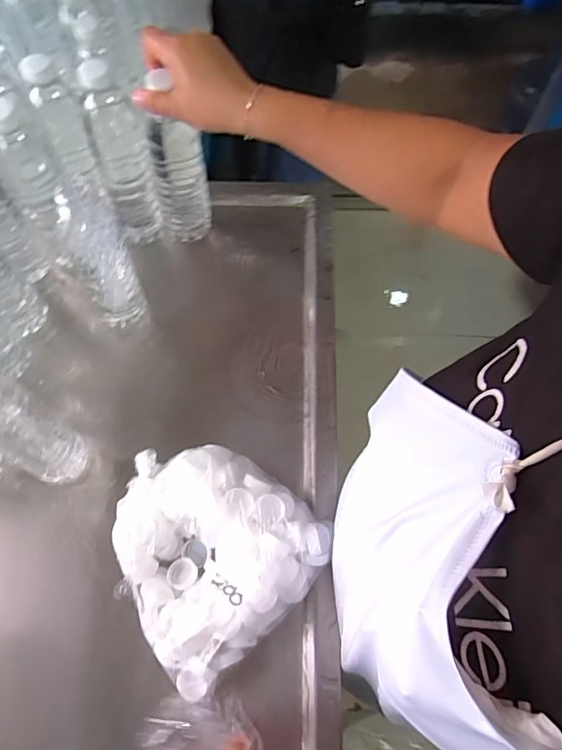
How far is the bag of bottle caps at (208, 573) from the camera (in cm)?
49.7
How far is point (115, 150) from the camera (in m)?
0.541
